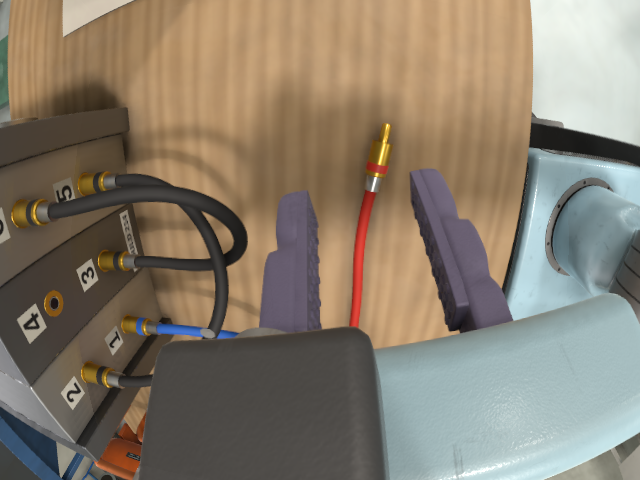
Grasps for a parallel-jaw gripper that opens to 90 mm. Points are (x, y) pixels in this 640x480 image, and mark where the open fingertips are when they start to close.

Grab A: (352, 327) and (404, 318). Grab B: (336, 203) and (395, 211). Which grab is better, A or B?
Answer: B

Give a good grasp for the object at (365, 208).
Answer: [[343, 234], [377, 238]]

